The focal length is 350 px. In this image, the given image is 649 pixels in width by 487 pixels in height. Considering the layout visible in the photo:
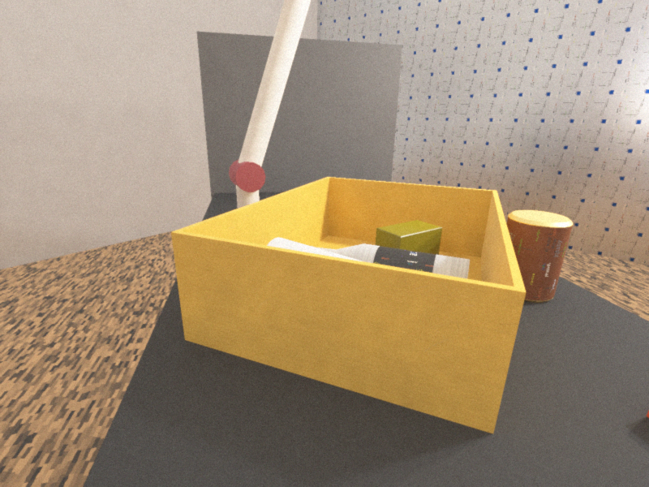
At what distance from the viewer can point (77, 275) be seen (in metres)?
2.246

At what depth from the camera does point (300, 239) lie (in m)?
0.595

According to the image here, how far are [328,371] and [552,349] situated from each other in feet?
0.798

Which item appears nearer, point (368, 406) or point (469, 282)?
point (469, 282)

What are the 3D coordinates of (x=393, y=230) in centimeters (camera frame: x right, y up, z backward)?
(10.4, 1.9, -52.8)

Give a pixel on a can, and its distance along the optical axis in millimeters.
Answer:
[539,250], 442 millimeters

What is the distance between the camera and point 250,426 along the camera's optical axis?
0.888 ft

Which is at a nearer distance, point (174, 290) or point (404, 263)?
point (404, 263)

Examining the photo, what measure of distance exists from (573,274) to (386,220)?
237.7 centimetres

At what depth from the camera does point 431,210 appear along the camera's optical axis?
0.623 metres

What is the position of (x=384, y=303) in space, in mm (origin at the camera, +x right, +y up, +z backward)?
(46, -46, -271)

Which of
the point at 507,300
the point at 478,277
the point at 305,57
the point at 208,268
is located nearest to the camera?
the point at 507,300

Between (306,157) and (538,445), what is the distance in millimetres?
1001

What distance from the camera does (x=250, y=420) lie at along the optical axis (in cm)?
27.6

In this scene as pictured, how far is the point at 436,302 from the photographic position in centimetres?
25.5

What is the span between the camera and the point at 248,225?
1.458ft

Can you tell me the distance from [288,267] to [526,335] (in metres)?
0.288

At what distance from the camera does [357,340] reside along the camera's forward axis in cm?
29.1
